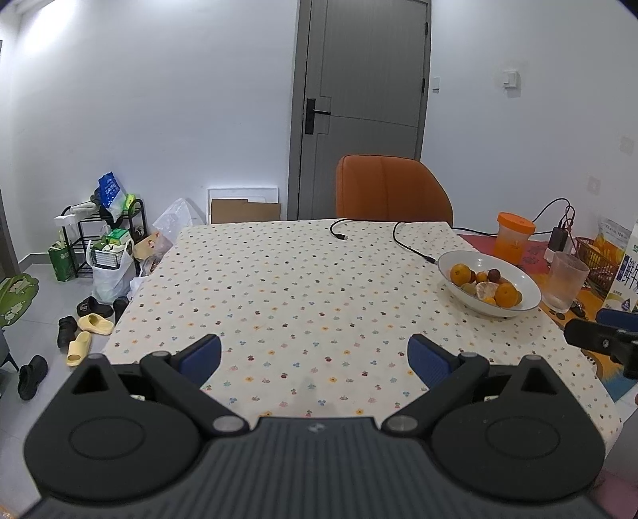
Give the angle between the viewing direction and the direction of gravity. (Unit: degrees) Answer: 63
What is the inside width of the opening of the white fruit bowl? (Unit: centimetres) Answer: 18.5
